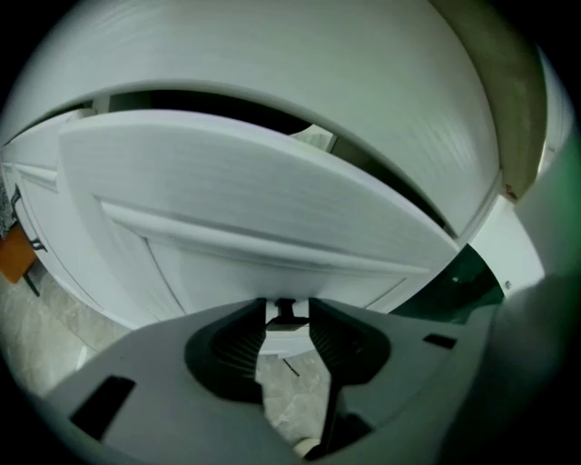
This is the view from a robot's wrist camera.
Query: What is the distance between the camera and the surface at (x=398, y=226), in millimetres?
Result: 65 millimetres
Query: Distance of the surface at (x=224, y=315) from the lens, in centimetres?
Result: 6.4 centimetres
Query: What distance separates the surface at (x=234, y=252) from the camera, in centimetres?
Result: 6.1 centimetres
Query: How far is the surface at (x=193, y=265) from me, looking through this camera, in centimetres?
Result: 6.6 centimetres
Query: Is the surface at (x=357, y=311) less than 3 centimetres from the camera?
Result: No
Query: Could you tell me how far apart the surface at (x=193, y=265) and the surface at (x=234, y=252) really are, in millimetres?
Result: 30 millimetres
